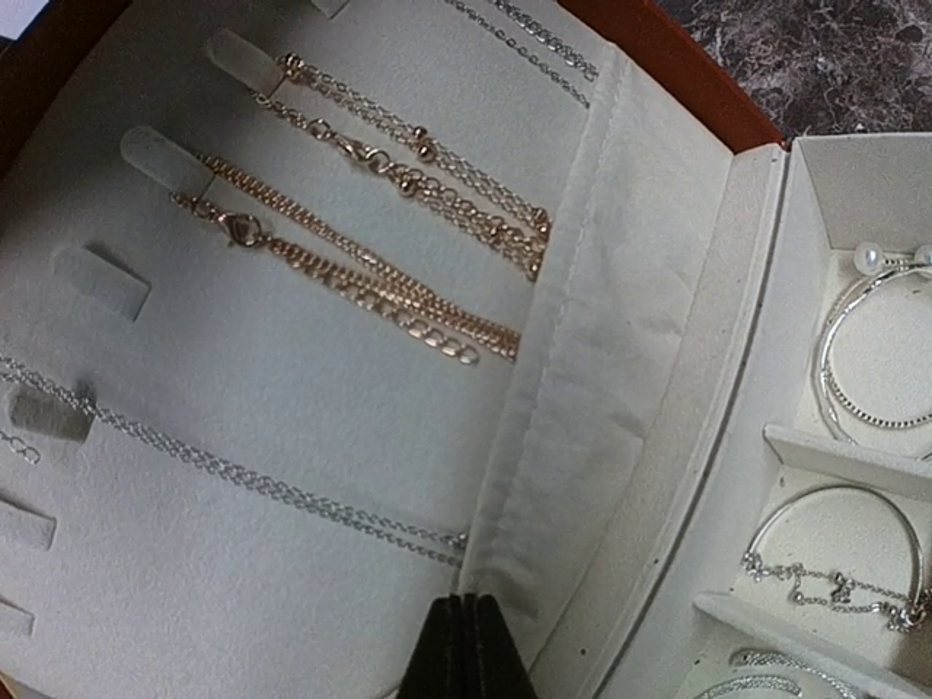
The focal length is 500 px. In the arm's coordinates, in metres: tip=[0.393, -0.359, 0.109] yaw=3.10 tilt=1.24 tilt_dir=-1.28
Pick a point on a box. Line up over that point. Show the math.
Box: pixel (609, 466)
Where the gripper would land: (549, 625)
Error right in the image ~ 0.025 m
Error up in the image ~ 0.034 m
Image right, in the arm's axes = (cos(yaw), sin(yaw)) = (cos(3.10), sin(3.10)) = (-0.999, 0.042)
Image up, in the arm's axes = (-sin(yaw), cos(yaw)) = (-0.042, -0.999)
Move = error right * image right + error up * image up = 0.025 * (-0.999, 0.042) + 0.034 * (-0.042, -0.999) = (-0.026, -0.033) m
New position = tip + move = (0.393, -0.359) + (-0.026, -0.033) = (0.367, -0.392) m
Distance to move = sqrt((-0.026)**2 + (-0.033)**2) = 0.042 m
Lined up before moving (within 0.02 m)? 0.042 >= 0.02, so no
